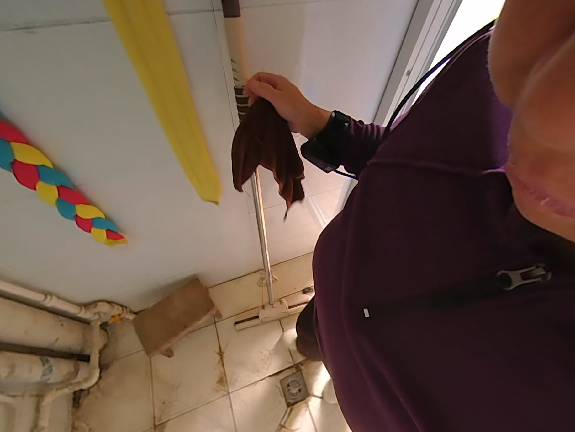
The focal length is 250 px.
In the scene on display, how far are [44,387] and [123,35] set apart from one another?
47.27 inches

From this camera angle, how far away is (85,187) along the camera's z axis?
60.3 cm

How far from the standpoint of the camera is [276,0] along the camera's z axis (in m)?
0.434

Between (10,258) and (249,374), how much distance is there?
37.85 inches

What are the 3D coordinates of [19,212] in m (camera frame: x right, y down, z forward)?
(-0.721, -0.010, 0.660)

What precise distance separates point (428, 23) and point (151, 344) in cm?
133.3

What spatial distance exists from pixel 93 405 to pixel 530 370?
146.2 centimetres

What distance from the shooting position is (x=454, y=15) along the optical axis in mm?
543

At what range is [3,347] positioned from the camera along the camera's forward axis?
742mm

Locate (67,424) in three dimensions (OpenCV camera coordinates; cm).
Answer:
(-86.3, 81.8, 96.1)

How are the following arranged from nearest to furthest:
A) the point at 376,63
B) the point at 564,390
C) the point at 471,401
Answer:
the point at 564,390, the point at 471,401, the point at 376,63

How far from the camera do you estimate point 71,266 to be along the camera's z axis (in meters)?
0.829

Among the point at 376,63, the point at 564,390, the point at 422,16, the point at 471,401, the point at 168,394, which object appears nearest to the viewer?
the point at 564,390

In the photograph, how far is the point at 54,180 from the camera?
1.696 ft

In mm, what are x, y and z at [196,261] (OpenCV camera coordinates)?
(-410, 203, 1104)

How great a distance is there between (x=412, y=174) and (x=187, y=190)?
75.2 centimetres

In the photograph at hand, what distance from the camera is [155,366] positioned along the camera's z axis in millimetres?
1093

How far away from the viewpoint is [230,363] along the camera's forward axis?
113.6cm

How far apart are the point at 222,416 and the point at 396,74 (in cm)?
137.5

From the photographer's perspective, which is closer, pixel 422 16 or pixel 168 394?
pixel 422 16

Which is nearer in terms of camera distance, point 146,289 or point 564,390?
point 564,390

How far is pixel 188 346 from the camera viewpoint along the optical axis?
1.145 m
